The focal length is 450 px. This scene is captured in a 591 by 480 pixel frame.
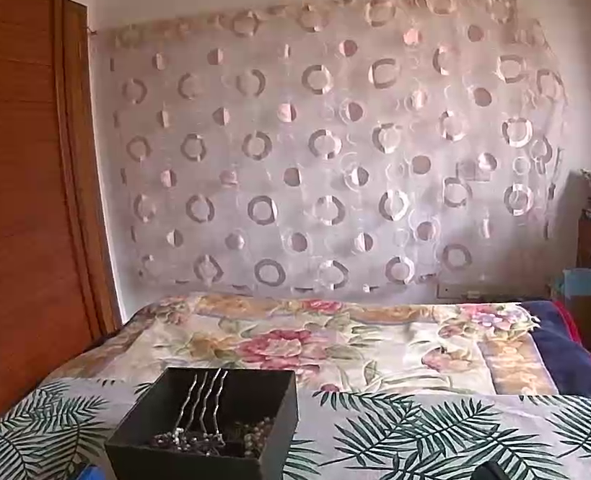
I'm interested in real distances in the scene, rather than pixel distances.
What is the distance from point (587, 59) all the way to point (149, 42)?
88.96 inches

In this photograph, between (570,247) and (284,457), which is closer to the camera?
(284,457)

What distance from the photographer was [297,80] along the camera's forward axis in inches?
82.44

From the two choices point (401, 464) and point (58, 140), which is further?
point (58, 140)

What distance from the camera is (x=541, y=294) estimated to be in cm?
203.1

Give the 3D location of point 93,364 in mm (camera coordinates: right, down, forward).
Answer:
(-548, 313, 1078)

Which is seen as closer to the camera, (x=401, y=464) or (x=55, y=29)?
(x=401, y=464)

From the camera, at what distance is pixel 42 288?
3.845ft

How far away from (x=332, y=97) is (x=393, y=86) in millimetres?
297

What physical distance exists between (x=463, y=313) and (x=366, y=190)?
36.24 inches

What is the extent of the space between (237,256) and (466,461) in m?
2.044

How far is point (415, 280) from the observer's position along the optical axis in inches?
85.74

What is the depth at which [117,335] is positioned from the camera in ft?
4.368

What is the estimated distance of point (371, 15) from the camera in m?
1.973

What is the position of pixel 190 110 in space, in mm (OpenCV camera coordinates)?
(-531, -688, 2205)

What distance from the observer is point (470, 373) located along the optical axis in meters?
0.997

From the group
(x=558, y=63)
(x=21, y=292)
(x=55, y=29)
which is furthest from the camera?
(x=558, y=63)

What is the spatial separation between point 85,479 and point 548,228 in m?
2.303

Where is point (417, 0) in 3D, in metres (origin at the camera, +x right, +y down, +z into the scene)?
(0.583, -1.217, 1.917)

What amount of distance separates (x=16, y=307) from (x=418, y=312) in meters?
1.238

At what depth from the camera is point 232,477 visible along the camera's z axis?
0.887ft

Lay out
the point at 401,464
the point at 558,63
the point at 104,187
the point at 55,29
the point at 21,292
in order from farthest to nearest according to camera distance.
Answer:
the point at 104,187 → the point at 558,63 → the point at 55,29 → the point at 21,292 → the point at 401,464

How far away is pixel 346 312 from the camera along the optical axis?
1463mm
